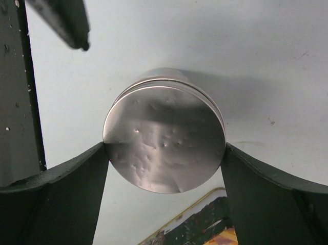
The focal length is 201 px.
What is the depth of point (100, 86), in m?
0.201
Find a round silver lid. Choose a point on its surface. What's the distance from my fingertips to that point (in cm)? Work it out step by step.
Where the fingertips would meet: pixel (164, 146), depth ≈ 14.9 cm
Round silver lid: pixel (164, 140), depth ≈ 13.1 cm
Forward = object depth − fingertip depth = 13.1 − 14.9 = -1.8 cm
Right of the fingertips ≈ 0.0 cm
Down from the fingertips ≈ -0.6 cm
Distance = √(forward² + right² + down²) = √((-1.8)² + 0.0² + (-0.6)²) = 1.9 cm
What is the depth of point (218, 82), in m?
0.193
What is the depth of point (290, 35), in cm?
17.5
